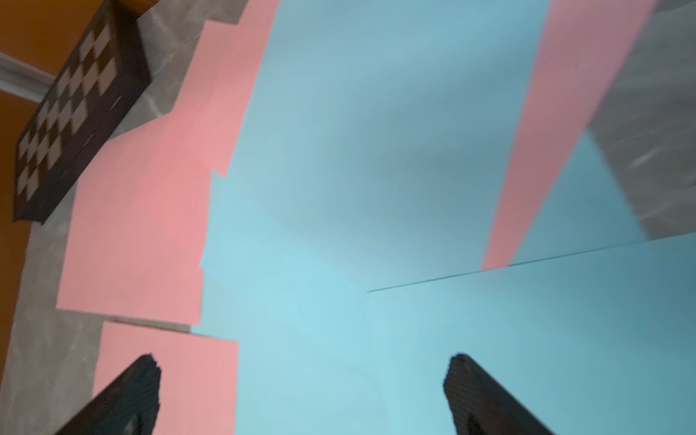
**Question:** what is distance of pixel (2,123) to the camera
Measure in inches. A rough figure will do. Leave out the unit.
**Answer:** 19

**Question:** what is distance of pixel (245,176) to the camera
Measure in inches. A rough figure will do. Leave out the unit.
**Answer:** 11

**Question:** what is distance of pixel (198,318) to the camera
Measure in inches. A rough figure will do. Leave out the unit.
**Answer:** 11

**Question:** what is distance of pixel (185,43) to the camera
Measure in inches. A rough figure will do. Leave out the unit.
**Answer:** 14

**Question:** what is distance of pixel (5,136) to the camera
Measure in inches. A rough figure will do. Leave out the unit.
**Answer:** 19

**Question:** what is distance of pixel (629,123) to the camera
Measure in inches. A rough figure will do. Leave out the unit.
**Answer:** 7

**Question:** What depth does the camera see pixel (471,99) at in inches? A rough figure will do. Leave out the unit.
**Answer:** 8

